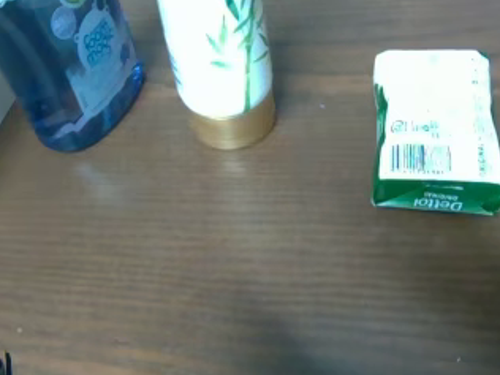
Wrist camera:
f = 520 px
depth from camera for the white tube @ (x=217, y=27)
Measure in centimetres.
21.7cm
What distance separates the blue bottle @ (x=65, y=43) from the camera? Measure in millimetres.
243mm
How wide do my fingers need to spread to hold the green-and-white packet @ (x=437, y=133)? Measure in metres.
0.053m
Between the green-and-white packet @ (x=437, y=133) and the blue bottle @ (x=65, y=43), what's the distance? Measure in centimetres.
17.8cm
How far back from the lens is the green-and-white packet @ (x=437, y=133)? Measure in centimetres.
23.1cm
